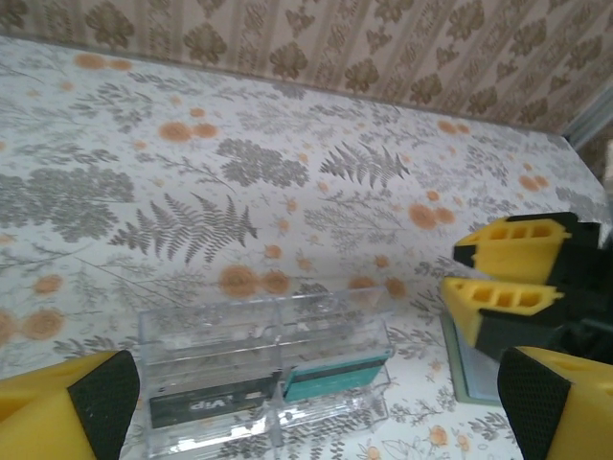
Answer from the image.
Between the teal credit card at (335, 376) and the sage-green card holder at (466, 369), the one lying at greater depth is the sage-green card holder.
The distance separating the dark card at (203, 405) and the spot at pixel (575, 394) is roughly 26.5 cm.
The camera sees the dark card at (203, 405) at a depth of 27.7 cm.
Comparing the spot at pixel (320, 247) and the spot at pixel (42, 285), the smaller distance from the camera belongs to the spot at pixel (42, 285).
